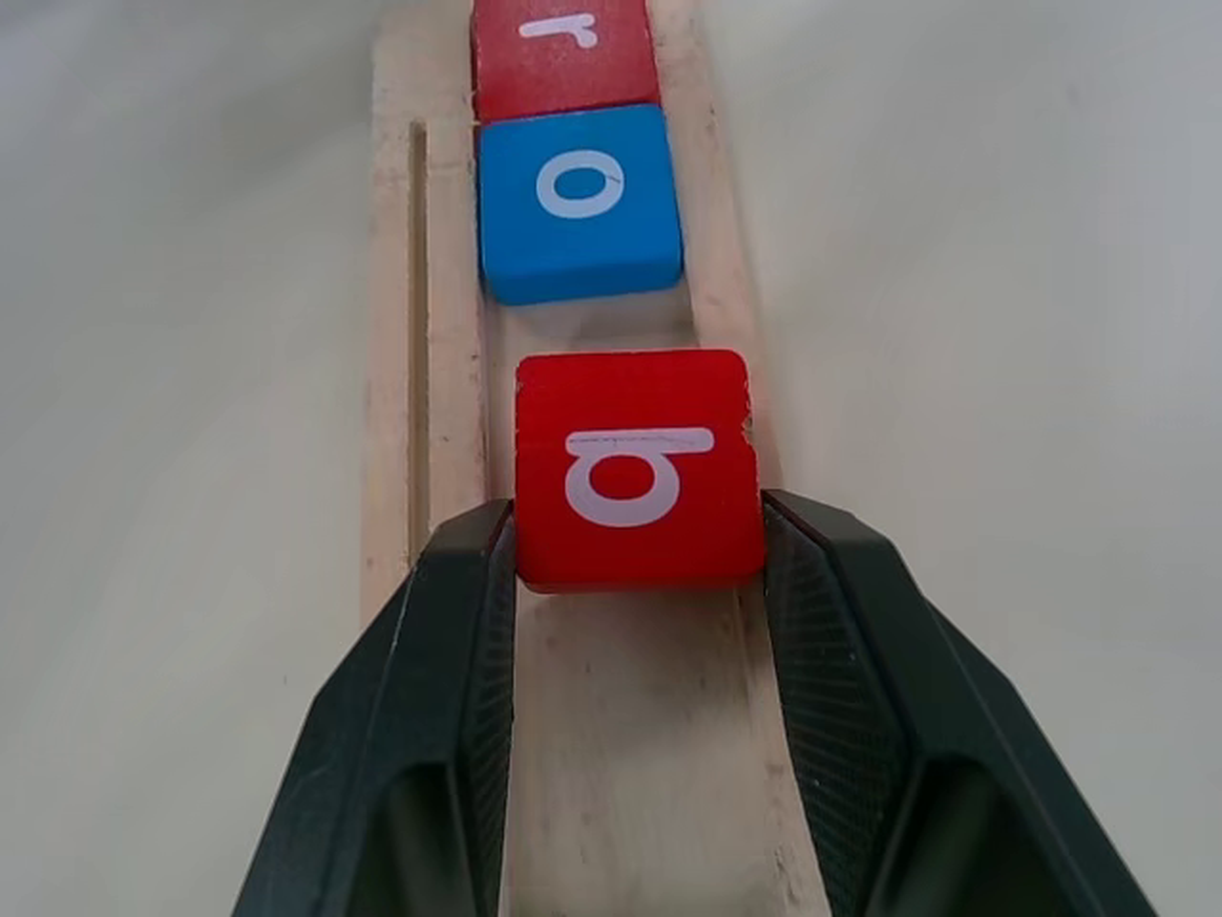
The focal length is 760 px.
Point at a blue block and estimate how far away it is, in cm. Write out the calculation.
Location: (579, 211)
Opposite edges: (482, 216), (675, 194)
Size in the image = sqrt((675 - 482)^2 + (216 - 194)^2) = 194 px
True size: about 3.2 cm
Distance from the camera = focal length * true size / size in the image = 760 * 3.2 / 194 = 12.5 cm
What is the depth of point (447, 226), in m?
0.133
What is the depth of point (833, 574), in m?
0.072
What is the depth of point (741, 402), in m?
0.100
